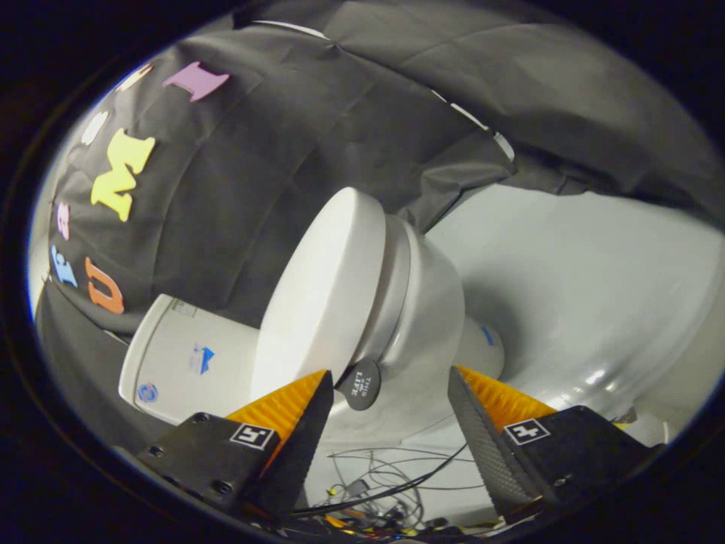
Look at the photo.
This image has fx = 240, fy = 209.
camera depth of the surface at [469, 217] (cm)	83.7
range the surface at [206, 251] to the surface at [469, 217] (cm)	108.9
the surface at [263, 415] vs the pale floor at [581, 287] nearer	surface at [263, 415]
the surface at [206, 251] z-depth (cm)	88.9
